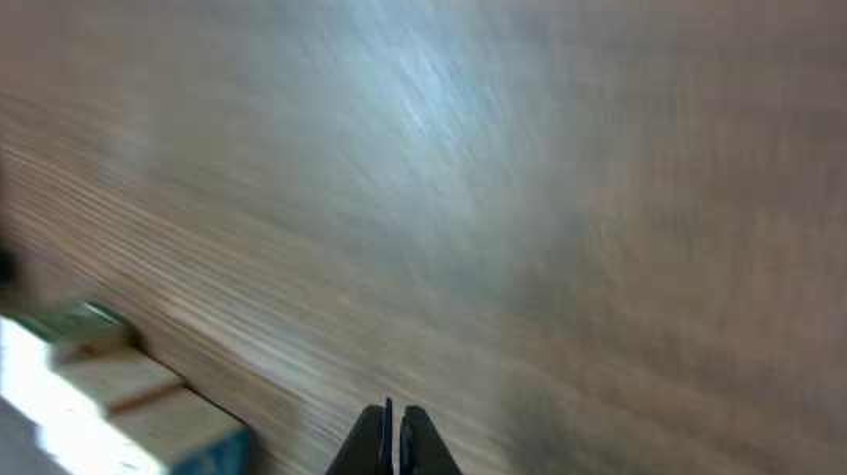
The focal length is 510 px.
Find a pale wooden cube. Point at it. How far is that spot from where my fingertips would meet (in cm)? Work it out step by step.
Where the fingertips would meet: pixel (393, 429), depth ≈ 9.5 cm
Pale wooden cube: pixel (173, 442), depth ≈ 14.4 cm
Ahead = object depth − fingertip depth = 14.4 − 9.5 = 4.9 cm
Right of the fingertips ≈ -6.3 cm
Down from the fingertips ≈ 2.2 cm
Total distance = √(ahead² + right² + down²) = √(4.9² + (-6.3)² + 2.2²) = 8.3 cm
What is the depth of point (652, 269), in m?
0.098
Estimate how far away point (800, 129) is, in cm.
8.5
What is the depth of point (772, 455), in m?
0.091
